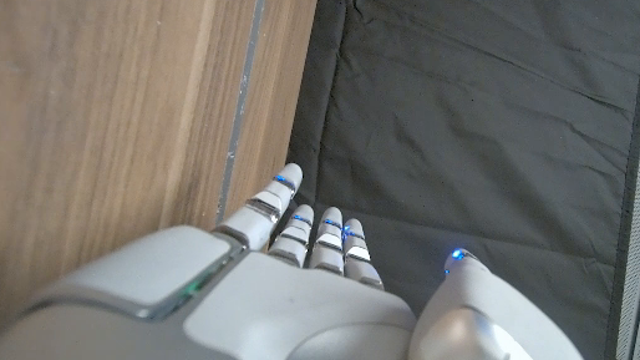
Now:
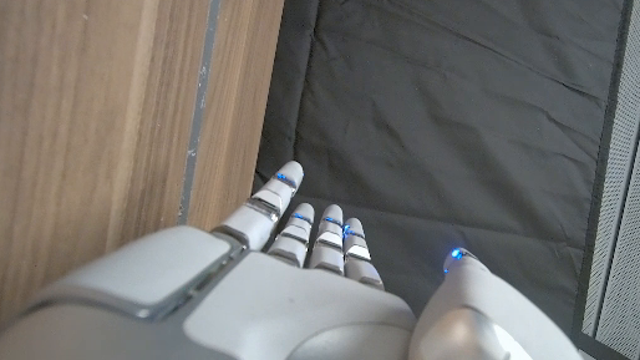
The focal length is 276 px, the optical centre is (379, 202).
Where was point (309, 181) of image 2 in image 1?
[333, 191]
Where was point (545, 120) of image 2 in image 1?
[570, 131]
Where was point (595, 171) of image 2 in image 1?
[625, 184]
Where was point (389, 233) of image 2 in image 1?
[410, 244]
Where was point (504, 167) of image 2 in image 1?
[528, 179]
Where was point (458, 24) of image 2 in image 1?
[478, 39]
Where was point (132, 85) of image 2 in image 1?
[189, 86]
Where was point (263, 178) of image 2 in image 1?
hidden
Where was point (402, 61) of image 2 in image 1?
[423, 76]
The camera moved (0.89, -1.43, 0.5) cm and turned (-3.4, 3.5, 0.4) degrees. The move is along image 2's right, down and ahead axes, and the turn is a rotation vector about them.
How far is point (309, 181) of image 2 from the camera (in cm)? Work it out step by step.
In image 1: (333, 191)
Lens distortion: small
Without the rotation = (333, 191) rotated by (3.4, -3.5, -0.4) degrees = (315, 175)
Disparity in x = 315 - 309 = 6 px, too small to triangulate
Depth ≈ 52.0 cm
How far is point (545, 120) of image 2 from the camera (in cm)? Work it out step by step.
In image 1: (570, 131)
Lens distortion: small
Without the rotation = (570, 131) rotated by (3.4, -3.5, -0.4) degrees = (548, 115)
Disparity in y = 115 - 120 = -5 px, too small to triangulate
Depth ≈ 66.6 cm
